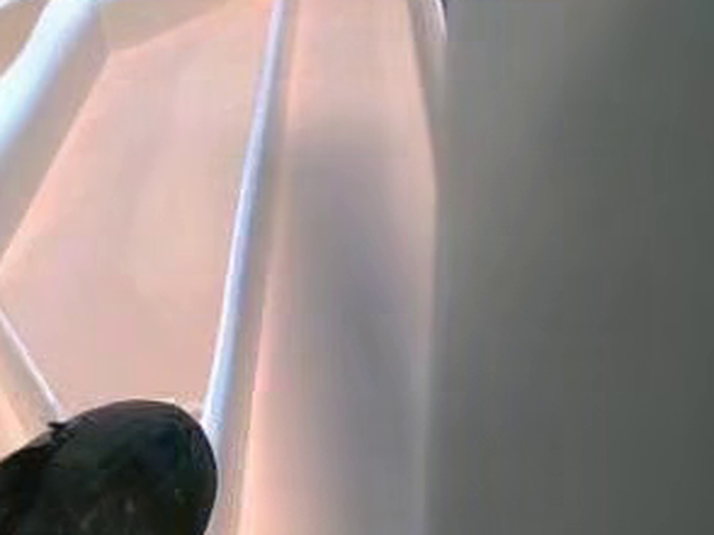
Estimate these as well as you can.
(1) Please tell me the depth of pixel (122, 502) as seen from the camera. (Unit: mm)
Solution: Somewhere near 79 mm.
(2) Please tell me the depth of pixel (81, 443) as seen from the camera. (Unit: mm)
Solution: Somewhere near 86 mm.
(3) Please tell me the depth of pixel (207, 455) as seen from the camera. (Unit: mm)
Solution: Somewhere near 102 mm.
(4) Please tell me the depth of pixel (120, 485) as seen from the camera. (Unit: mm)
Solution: Somewhere near 80 mm.
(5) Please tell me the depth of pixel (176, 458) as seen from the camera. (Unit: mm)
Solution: Somewhere near 92 mm.
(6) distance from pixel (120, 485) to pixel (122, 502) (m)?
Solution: Just about 0.002 m.
